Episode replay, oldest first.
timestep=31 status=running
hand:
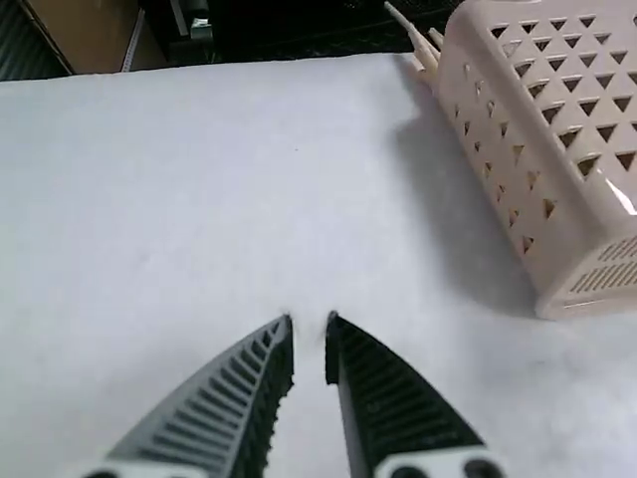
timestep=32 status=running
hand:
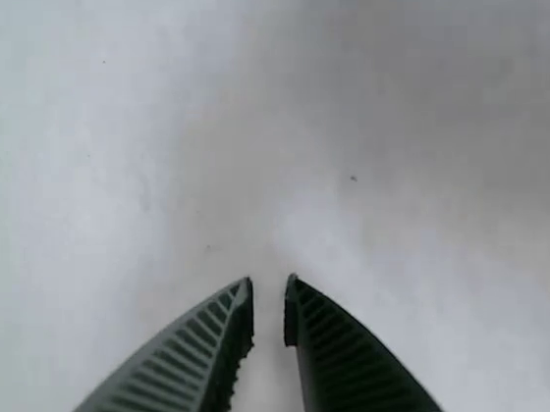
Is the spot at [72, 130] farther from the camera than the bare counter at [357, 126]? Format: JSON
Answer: {"estimate": true}
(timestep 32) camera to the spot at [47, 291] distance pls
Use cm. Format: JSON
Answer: {"estimate_cm": 19.2}
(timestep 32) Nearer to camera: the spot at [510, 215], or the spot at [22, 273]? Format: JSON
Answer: {"estimate": "spot at [510, 215]"}
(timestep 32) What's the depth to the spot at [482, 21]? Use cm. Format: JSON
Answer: {"estimate_cm": 12.2}
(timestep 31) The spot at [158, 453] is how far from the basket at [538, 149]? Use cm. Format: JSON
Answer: {"estimate_cm": 18.9}
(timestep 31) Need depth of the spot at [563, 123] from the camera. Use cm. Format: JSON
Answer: {"estimate_cm": 19.5}
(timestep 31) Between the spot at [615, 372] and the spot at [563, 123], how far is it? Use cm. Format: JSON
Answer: {"estimate_cm": 11.3}
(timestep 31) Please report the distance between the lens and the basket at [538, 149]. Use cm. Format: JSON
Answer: {"estimate_cm": 19.9}
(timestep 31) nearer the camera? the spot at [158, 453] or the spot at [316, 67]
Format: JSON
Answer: {"estimate": "spot at [158, 453]"}
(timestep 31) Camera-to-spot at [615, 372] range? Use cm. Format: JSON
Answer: {"estimate_cm": 20.2}
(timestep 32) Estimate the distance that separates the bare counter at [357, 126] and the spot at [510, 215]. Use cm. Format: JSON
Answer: {"estimate_cm": 4.9}
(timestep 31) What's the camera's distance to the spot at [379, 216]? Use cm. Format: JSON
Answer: {"estimate_cm": 25.4}
